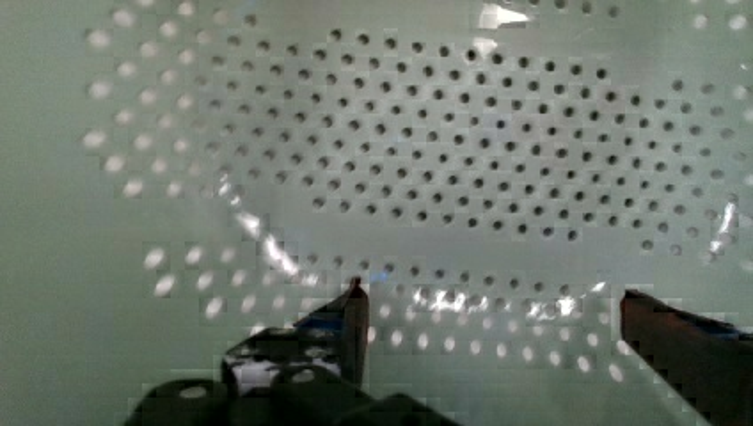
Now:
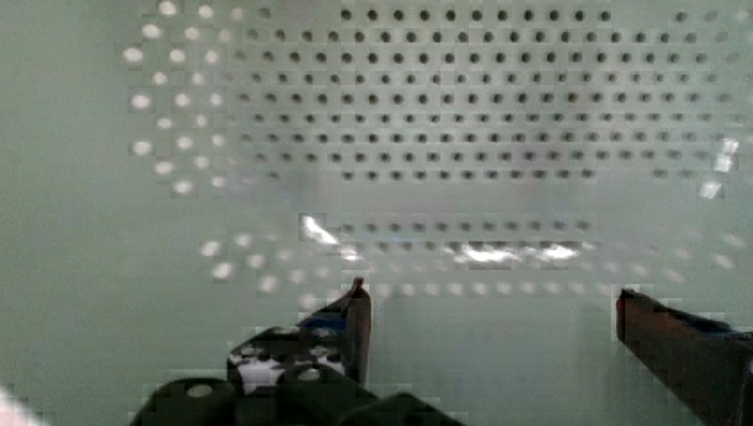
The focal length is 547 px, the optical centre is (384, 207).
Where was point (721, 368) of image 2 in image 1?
on the gripper
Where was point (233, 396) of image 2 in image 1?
on the gripper
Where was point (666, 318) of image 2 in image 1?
on the gripper
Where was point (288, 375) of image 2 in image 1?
on the gripper
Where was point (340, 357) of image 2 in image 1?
on the gripper
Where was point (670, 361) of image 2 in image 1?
on the gripper
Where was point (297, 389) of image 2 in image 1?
on the gripper
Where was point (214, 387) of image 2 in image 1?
on the gripper
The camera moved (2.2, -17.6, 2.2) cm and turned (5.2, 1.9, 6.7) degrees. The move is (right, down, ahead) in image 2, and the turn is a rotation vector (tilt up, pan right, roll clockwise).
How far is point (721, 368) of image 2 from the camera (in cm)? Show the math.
In image 1: it moves with the camera, so can't triangulate
Estimated depth ~ 12.1 cm
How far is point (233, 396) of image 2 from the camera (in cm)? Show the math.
In image 1: it moves with the camera, so can't triangulate
Estimated depth ~ 9.7 cm
